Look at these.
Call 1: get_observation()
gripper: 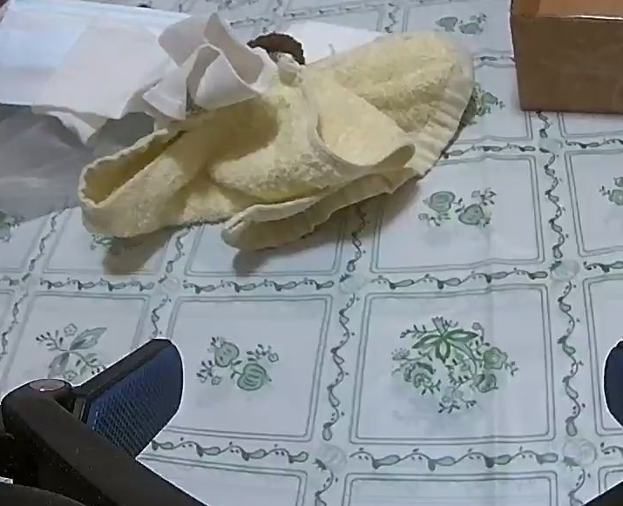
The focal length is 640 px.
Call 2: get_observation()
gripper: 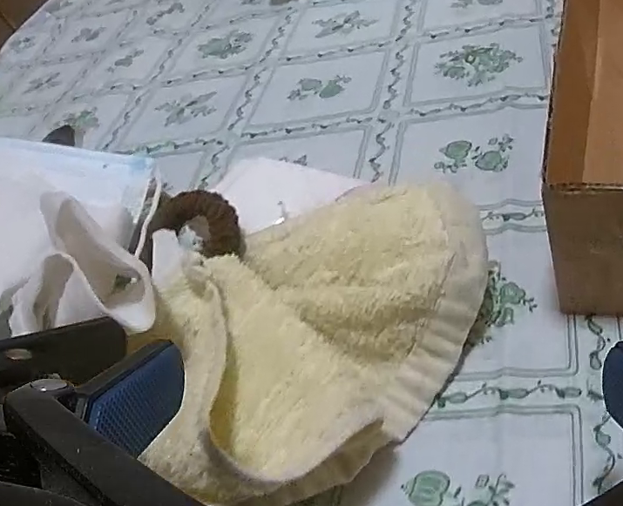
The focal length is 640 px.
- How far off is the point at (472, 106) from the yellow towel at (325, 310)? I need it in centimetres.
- The segment joining the yellow towel at (325, 310) and the point at (472, 106) has a length of 16.2 cm.
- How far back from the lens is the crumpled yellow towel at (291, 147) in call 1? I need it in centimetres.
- The range from the camera to the crumpled yellow towel at (291, 147) in call 1 is 32.0 cm.
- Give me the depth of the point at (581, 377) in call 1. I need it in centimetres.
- The point at (581, 377) in call 1 sits 24.9 cm from the camera.
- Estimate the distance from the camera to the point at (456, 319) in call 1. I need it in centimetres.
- The camera sees the point at (456, 319) in call 1 at a depth of 28.5 cm.
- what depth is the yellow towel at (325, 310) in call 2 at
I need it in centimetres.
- The yellow towel at (325, 310) in call 2 sits 23.5 cm from the camera.
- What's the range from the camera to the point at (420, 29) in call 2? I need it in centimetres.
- The camera is separated from the point at (420, 29) in call 2 by 41.4 cm.
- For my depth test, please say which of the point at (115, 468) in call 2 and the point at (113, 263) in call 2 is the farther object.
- Ranking the point at (115, 468) in call 2 and the point at (113, 263) in call 2 by depth, the farther comes out as the point at (113, 263) in call 2.
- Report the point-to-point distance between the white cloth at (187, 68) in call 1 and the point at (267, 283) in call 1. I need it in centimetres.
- The distance from the white cloth at (187, 68) in call 1 to the point at (267, 283) in call 1 is 11.8 cm.
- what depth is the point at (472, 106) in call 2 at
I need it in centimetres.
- The estimated depth of the point at (472, 106) in call 2 from the camera is 33.5 cm.
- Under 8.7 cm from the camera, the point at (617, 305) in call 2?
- Nope.
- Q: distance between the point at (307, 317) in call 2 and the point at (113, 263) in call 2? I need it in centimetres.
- The point at (307, 317) in call 2 and the point at (113, 263) in call 2 are 7.3 cm apart.
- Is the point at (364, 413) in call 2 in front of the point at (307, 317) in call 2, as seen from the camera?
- Yep.
